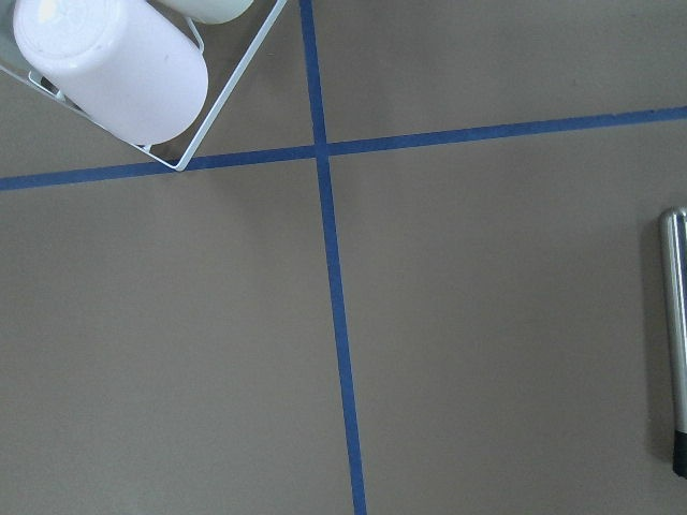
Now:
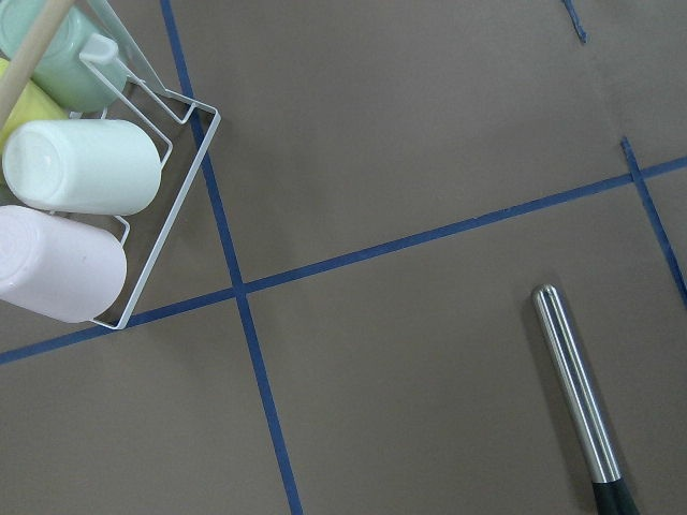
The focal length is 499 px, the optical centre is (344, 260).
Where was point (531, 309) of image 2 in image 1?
[656, 234]
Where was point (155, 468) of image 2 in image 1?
[200, 330]
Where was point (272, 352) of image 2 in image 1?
[348, 228]
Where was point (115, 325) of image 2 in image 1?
[174, 165]
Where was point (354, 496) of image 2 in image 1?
[413, 398]
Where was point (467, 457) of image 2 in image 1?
[543, 381]
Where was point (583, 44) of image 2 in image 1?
out of view
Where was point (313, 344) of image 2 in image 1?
[397, 228]
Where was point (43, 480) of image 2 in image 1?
[76, 321]
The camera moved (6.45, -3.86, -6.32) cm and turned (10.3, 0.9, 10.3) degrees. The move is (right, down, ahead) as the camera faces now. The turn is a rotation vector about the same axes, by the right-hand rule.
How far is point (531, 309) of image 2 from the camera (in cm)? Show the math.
Match in image 1: (656, 234)
Lens distortion: small
Without the rotation = (656, 234) rotated by (-10.3, -0.9, -10.3) degrees = (643, 269)
Parallax in x = 643 - 531 = 112 px
Pixels from centre = 643 - 344 = 299 px
Depth = (focal length × move right - pixels from centre × move ahead) / parallax = (499 × 6.45 - 299 × (-6.32)) / 112 = (3218.55 - (-1889.68)) / 112 = 5108.23 / 112 = 45.6 cm
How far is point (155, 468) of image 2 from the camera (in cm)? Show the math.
Match in image 1: (200, 330)
Lens distortion: small
Without the rotation = (200, 330) rotated by (-10.3, -0.9, -10.3) degrees = (208, 452)
Parallax in x = 208 - 155 = 53 px
Pixels from centre = 208 - 344 = -136 px
Depth = (focal length × move right - pixels from centre × move ahead) / parallax = (499 × 6.45 - (-136) × (-6.32)) / 53 = (3218.55 - 859.52) / 53 = 2359.03 / 53 = 44.5 cm
